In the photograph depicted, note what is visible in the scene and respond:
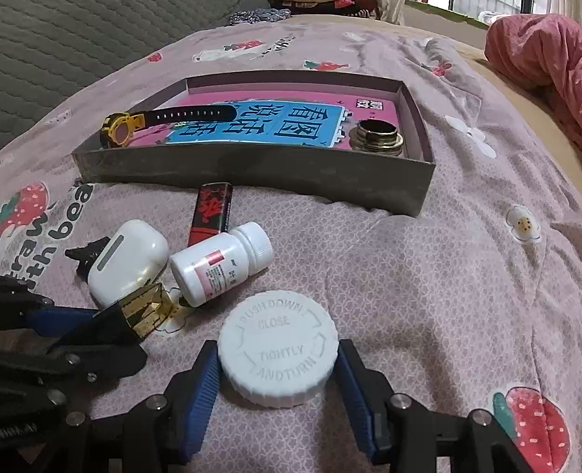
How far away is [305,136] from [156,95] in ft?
0.740

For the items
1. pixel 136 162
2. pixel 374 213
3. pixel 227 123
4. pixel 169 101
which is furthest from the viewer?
pixel 169 101

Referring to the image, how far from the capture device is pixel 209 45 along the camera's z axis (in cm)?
60.2

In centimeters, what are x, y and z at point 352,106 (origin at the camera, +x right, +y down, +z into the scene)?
(7.0, -14.8, 29.3)

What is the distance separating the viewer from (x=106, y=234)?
0.588 feet

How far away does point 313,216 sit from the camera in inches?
6.36

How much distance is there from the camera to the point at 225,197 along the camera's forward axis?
0.562 feet

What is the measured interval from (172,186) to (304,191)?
102mm

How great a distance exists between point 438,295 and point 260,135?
0.193 metres

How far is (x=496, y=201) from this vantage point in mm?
187

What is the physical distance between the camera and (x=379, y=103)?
0.303m

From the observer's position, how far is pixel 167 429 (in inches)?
2.41

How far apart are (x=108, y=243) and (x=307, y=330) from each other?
0.137m

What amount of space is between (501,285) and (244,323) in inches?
5.55

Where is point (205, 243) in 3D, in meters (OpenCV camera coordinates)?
(-0.039, 0.003, 0.126)

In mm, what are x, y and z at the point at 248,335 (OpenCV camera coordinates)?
(-17, 39, 106)

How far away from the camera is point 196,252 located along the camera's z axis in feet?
0.398

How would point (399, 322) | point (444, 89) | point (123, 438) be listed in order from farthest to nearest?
point (444, 89), point (399, 322), point (123, 438)

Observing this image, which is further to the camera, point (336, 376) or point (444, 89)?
point (444, 89)

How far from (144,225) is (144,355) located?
8.1 centimetres

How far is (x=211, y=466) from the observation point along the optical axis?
0.267 feet

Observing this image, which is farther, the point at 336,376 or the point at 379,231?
the point at 379,231

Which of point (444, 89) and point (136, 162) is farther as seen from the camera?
point (444, 89)
